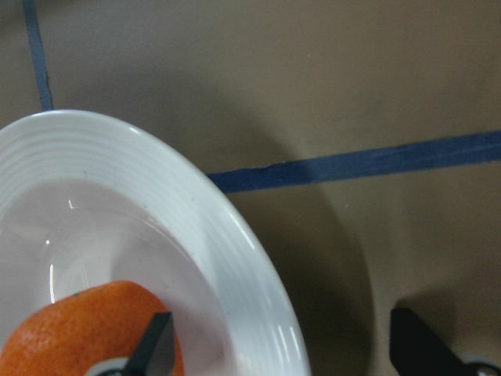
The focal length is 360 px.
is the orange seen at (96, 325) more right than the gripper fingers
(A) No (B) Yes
(A)
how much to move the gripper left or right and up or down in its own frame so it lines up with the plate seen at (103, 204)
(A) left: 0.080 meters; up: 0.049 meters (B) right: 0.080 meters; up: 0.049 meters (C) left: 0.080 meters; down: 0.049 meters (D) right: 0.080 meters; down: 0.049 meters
(A)
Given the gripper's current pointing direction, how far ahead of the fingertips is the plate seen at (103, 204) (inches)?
0.5 inches
